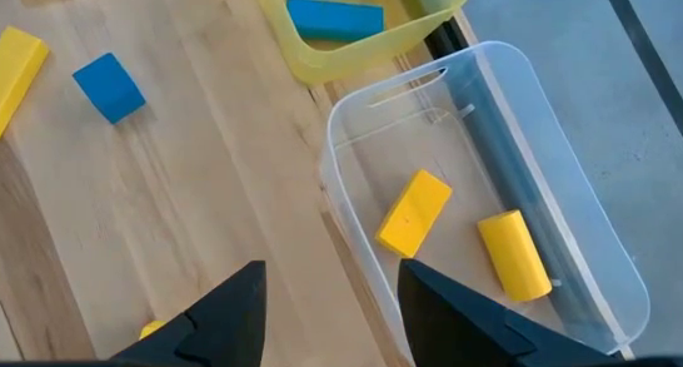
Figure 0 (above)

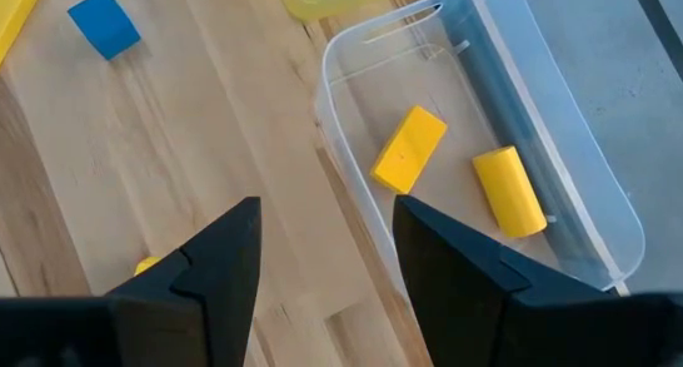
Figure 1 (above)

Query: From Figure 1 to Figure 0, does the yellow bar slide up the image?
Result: no
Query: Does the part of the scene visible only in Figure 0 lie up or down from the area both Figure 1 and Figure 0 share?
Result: up
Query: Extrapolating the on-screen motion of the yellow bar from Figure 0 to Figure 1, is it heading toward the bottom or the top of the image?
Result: the top
